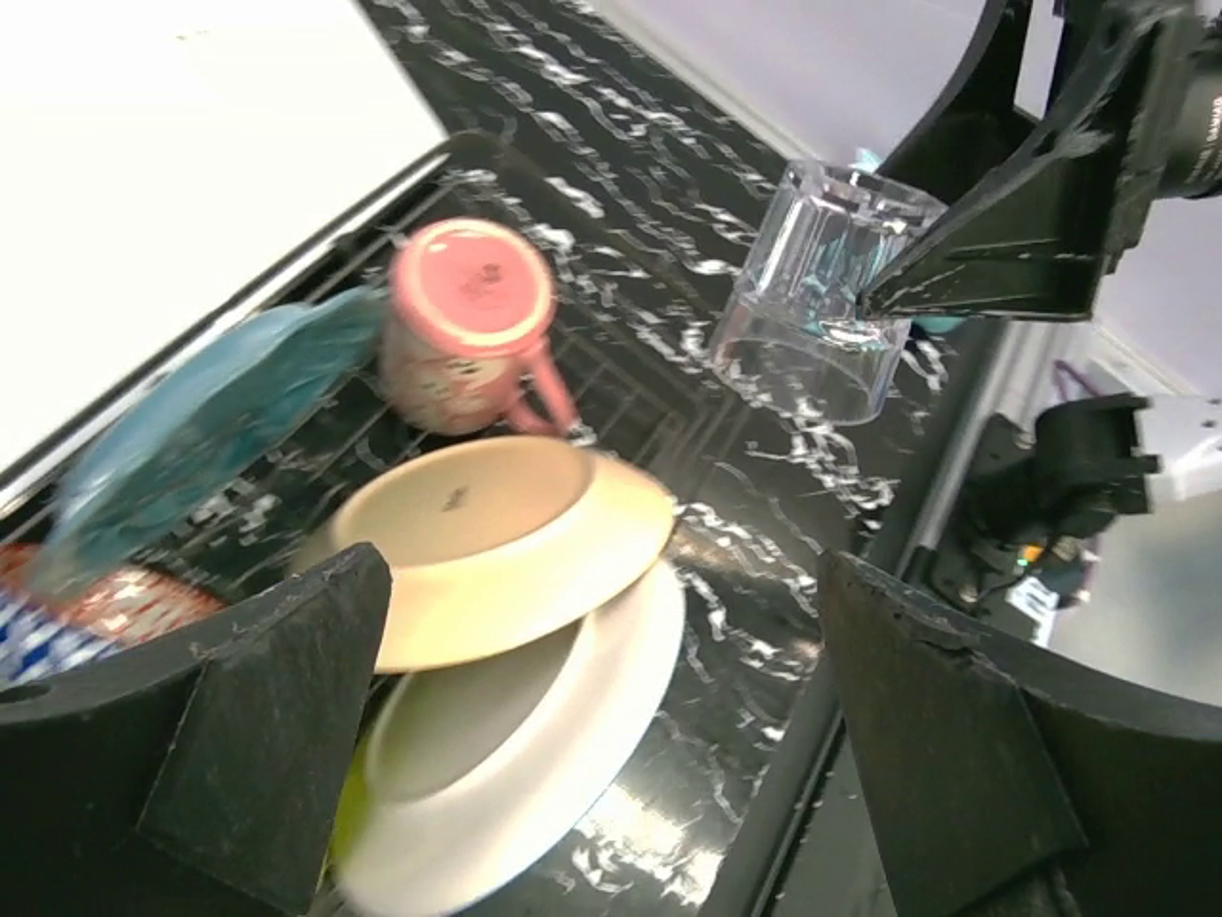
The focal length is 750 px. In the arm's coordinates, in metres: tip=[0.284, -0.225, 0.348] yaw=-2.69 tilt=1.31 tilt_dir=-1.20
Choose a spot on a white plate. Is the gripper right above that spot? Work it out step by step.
White plate: at (489, 755)
Going straight down, the gripper lands at: (470, 694)
Offset right in the picture ≈ 0.005 m
Offset up in the picture ≈ -0.026 m
Picture right, in the arm's axes = (cos(yaw), sin(yaw)) = (cos(-2.69), sin(-2.69)) = (-0.900, -0.436)
Picture up, in the arm's axes = (-sin(yaw), cos(yaw)) = (0.436, -0.900)
Move = offset right × picture right + offset up × picture up = 0.005 × (-0.900, -0.436) + (-0.026) × (0.436, -0.900) = (-0.016, 0.021) m
Goal = tip + move = (0.284, -0.225) + (-0.016, 0.021) = (0.268, -0.204) m
Distance to move = √((-0.016)² + 0.021²) = 0.026 m
Lined up (within 0.02 m)? 0.026 ≥ 0.02, so no
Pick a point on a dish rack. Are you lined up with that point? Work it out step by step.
Dish rack: at (663, 419)
Going straight down, the gripper lands at: (470, 694)
Offset right in the picture ≈ 0.143 m
Offset up in the picture ≈ 0.226 m
Picture right, in the arm's axes = (cos(yaw), sin(yaw)) = (cos(-2.69), sin(-2.69)) = (-0.900, -0.436)
Picture up, in the arm's axes = (-sin(yaw), cos(yaw)) = (0.436, -0.900)
Move = offset right × picture right + offset up × picture up = 0.143 × (-0.900, -0.436) + 0.226 × (0.436, -0.900) = (-0.030, -0.266) m
Goal = tip + move = (0.284, -0.225) + (-0.030, -0.266) = (0.254, -0.491) m
Distance to move = √((-0.030)² + (-0.266)²) = 0.268 m
Lined up (within 0.02 m)? 0.268 ≥ 0.02, so no
